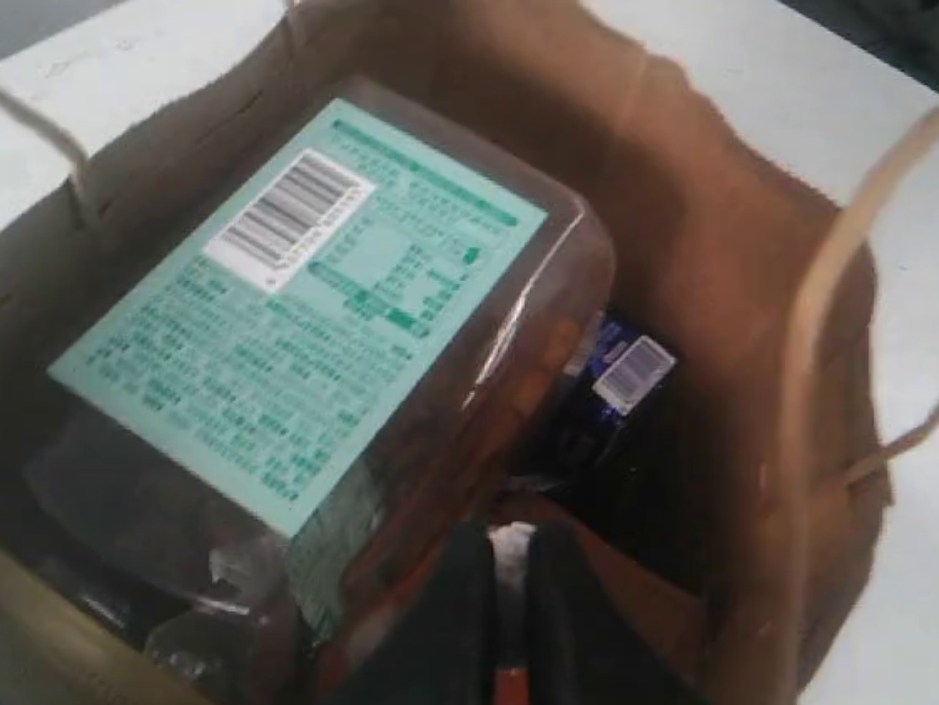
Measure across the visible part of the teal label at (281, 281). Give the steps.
Physical span ≈ 4.9 cm
Endpoints: (206, 222), (413, 385)
Apparent span = √((413 − 206)² + (385 − 222)²) = 263 px
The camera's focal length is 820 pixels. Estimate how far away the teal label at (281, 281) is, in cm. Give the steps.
Distance from the camera = focal length × physical span ÷ apparent span = 820 × 4.9 ÷ 263 = 15.3 cm
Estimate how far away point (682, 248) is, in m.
0.226
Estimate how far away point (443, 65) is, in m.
0.218
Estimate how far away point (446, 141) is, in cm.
16.8
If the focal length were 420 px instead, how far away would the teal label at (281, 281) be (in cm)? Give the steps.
Distance from the camera = focal length × physical span ÷ apparent span = 420 × 4.9 ÷ 263 = 7.8 cm
